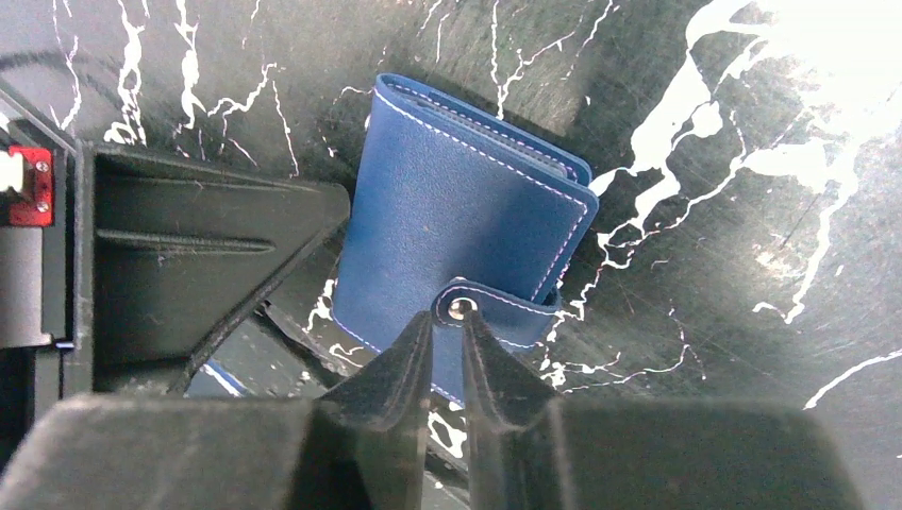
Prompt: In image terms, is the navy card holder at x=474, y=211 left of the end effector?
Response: No.

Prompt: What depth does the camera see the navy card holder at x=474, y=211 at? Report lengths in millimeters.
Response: 140 mm.

